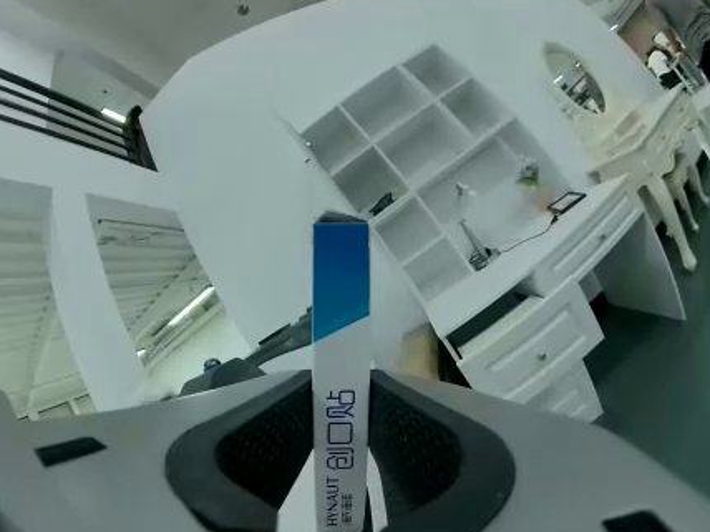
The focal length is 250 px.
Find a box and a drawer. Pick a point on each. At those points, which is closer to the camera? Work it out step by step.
Box: at (340, 358), depth ~ 9.2 cm
Drawer: at (530, 319), depth ~ 51.9 cm
Compare the depths: 9.2 < 51.9
Closer: box
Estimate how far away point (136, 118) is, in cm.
202.3
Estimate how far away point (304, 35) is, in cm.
154.0
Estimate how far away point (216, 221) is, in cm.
168.3
